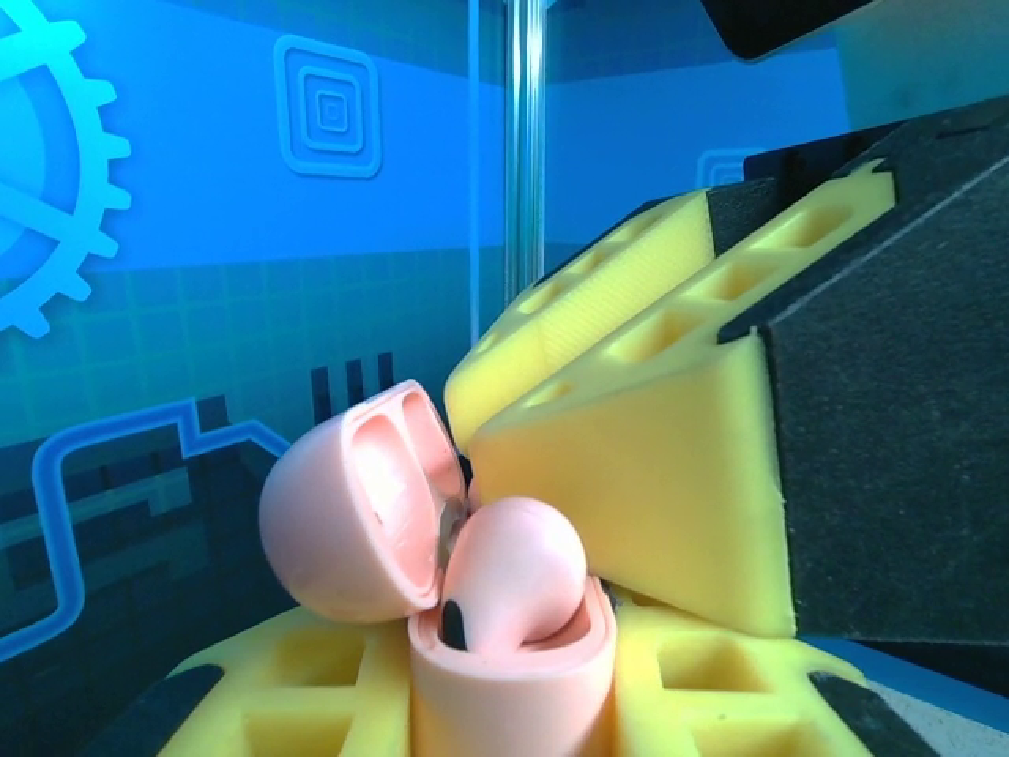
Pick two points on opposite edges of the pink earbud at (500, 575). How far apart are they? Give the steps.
Physical size ≈ 1.5 cm
Endpoints: (445, 575), (585, 575)
Size in the image = 585 - 445 = 140 px
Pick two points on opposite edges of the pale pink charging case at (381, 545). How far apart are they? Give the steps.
Physical size ≈ 2.1 cm
Endpoints: (321, 424), (415, 612)
Size in the image = sqrt((415 - 321)^2 + (612 - 424)^2) = 210 px
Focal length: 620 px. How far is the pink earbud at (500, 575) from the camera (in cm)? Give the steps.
Depth = focal length * physical size / size in the image = 620 * 1.5 / 140 = 6.6 cm
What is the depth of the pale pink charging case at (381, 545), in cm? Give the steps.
Depth = focal length * physical size / size in the image = 620 * 2.1 / 210 = 6.2 cm
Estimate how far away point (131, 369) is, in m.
0.465
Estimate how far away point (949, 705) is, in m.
0.575
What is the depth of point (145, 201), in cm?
45.6
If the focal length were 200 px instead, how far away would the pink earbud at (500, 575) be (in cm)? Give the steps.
Depth = focal length * physical size / size in the image = 200 * 1.5 / 140 = 2.1 cm
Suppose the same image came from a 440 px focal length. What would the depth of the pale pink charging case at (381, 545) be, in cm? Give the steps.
Depth = focal length * physical size / size in the image = 440 * 2.1 / 210 = 4.4 cm
